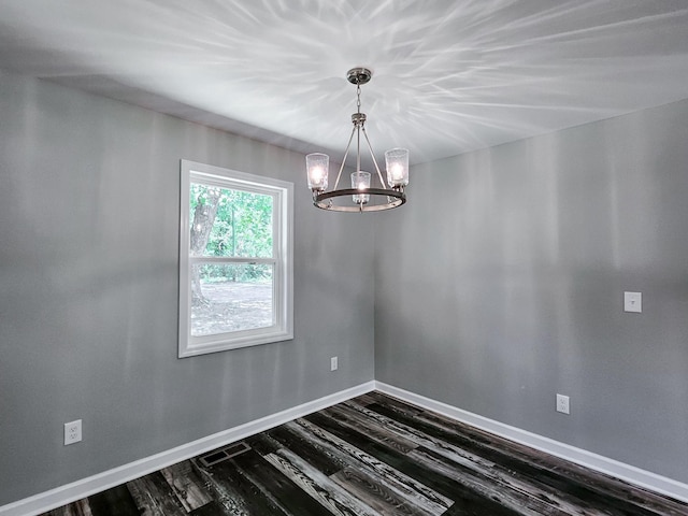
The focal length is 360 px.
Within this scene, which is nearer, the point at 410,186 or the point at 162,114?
the point at 162,114

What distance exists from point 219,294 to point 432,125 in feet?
6.70

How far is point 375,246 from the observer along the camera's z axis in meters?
3.91

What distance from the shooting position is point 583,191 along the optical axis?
2525 mm

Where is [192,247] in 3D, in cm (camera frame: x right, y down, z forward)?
(-112, -8, 269)

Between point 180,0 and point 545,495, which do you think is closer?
point 180,0

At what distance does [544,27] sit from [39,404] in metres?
3.14

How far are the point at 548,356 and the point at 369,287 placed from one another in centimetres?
177

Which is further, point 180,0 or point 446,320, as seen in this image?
point 446,320

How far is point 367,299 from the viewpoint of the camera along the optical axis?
3850 millimetres

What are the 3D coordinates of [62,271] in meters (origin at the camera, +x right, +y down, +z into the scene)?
(-1.61, 0.08, 2.06)

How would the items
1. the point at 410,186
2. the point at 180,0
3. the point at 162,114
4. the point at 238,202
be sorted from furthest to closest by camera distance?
the point at 410,186 → the point at 238,202 → the point at 162,114 → the point at 180,0

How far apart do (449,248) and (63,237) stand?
112 inches

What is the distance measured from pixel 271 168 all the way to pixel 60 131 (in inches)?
55.5

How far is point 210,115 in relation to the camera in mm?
2471

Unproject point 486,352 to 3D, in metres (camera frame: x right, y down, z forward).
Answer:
(1.19, 0.79, 3.02)

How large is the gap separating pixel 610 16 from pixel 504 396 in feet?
8.34

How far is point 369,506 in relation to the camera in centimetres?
202

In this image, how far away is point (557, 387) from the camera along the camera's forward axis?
8.61ft

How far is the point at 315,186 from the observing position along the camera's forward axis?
1846 mm

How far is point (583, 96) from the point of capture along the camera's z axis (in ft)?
7.00

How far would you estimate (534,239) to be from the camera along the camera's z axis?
9.06ft

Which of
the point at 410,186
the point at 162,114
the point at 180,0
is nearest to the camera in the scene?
the point at 180,0
